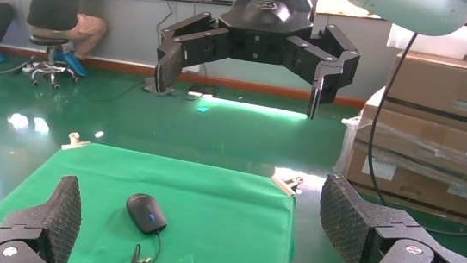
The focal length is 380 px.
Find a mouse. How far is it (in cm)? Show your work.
Pixel: (145, 212)
Endpoints: (132, 220), (160, 206)
Span in the image = √((160 - 132)² + (220 - 206)²) = 31 px
True span ≈ 6.1 cm
Depth = focal length × true span / span in the image = 380 × 6.1 / 31 = 74.8 cm
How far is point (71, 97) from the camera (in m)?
3.198
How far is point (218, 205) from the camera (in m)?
0.795
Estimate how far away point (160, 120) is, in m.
2.867
